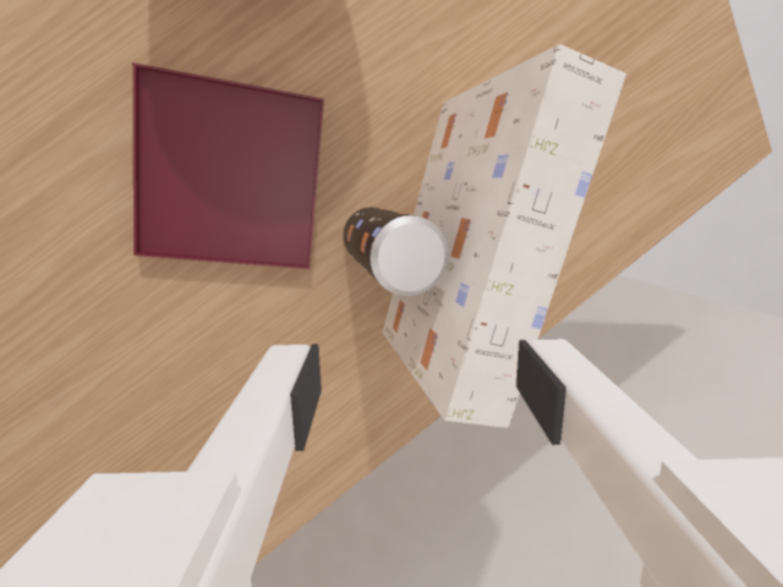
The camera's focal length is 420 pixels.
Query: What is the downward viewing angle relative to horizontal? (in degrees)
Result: ~70 degrees
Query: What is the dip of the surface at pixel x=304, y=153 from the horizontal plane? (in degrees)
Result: ~0 degrees
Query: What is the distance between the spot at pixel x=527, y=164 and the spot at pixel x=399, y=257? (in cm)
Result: ~9.4 cm
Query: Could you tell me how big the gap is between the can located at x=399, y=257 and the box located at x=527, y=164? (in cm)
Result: ~1.0 cm
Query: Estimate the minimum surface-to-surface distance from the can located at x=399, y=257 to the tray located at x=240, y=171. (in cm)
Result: ~2.8 cm
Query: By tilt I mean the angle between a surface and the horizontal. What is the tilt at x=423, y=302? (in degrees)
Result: ~90 degrees
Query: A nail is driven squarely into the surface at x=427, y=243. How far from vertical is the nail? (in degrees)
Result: ~0 degrees
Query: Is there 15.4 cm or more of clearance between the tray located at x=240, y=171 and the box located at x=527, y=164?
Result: No
